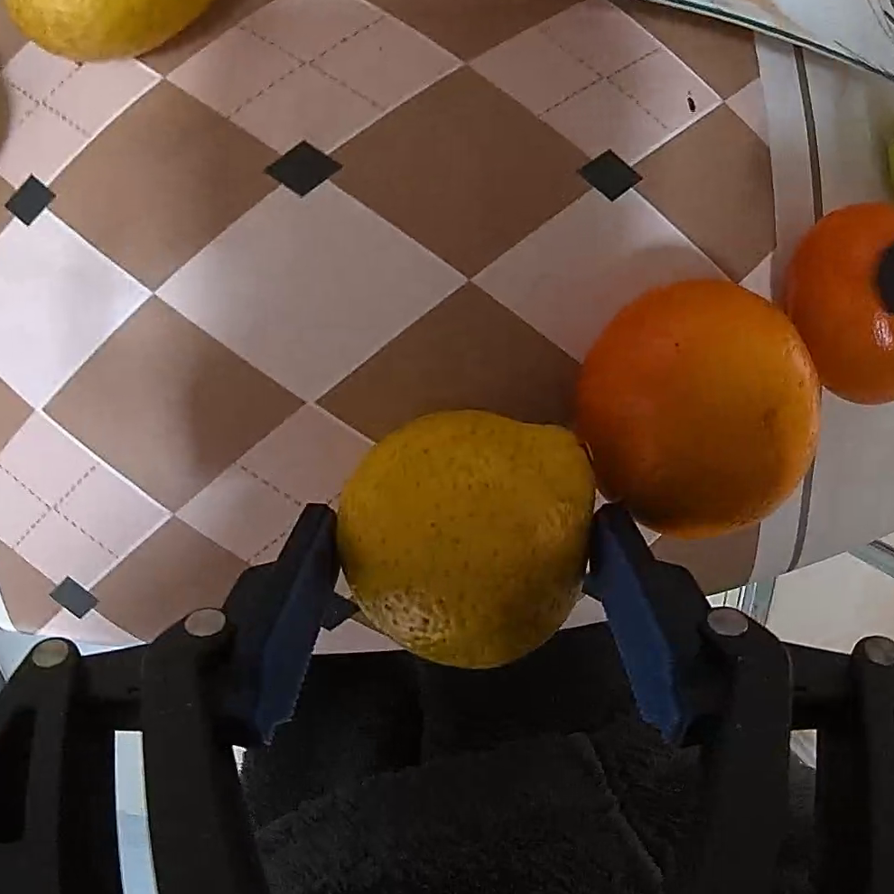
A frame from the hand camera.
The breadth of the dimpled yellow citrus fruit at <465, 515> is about 4.8 cm.
